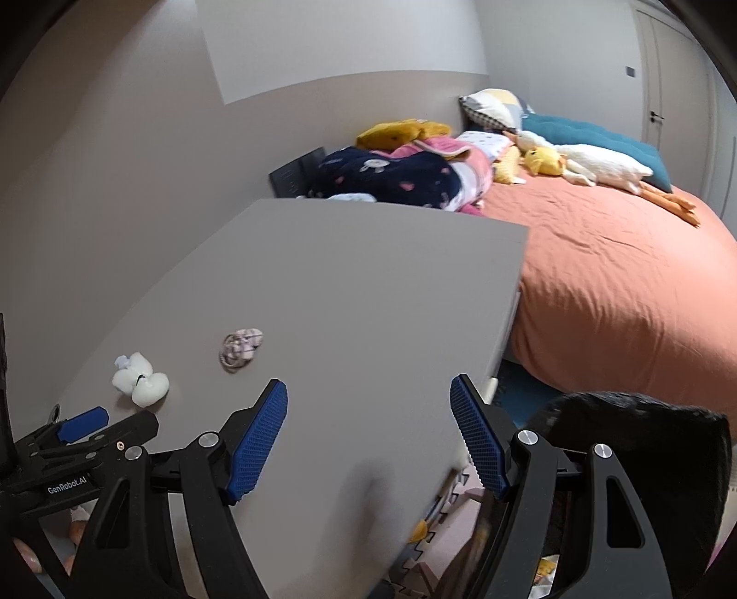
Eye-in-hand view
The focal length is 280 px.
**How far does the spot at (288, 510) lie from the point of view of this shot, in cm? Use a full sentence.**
The distance from the camera to the spot at (288, 510) is 13.4 centimetres.

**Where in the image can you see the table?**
(369, 277)

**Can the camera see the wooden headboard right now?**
no

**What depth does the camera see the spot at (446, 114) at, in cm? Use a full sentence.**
In this image, the depth of the spot at (446, 114) is roughly 115.4 centimetres.

